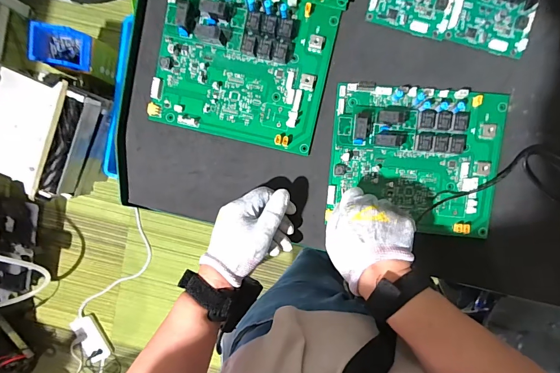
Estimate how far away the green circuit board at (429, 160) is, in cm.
40.8
